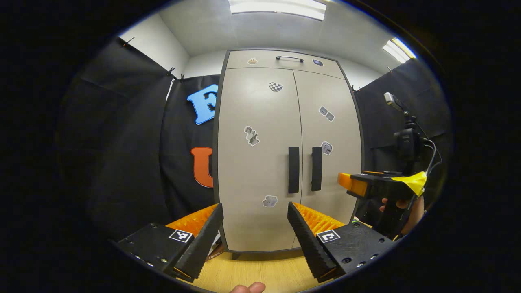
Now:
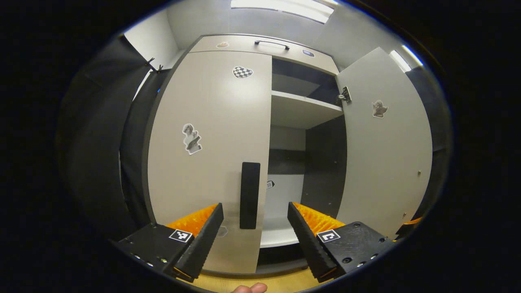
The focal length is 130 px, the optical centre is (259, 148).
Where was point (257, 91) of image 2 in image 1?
[290, 103]
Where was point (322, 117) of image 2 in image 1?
hidden
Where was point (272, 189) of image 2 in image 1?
hidden
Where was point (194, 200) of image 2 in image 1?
[255, 179]
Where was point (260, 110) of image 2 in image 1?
[293, 115]
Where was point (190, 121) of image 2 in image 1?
[248, 125]
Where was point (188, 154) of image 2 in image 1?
[250, 146]
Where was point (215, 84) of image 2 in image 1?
[259, 98]
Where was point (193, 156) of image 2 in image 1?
[254, 147]
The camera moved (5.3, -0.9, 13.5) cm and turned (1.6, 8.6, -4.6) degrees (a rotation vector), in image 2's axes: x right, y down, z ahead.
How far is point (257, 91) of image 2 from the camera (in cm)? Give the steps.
Same point in image 1: (290, 103)
Lens distortion: too large to triangulate
Depth ≈ 25.2 cm
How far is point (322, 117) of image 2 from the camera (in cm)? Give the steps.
Same point in image 1: hidden, so can't triangulate
Depth ≈ 37.9 cm
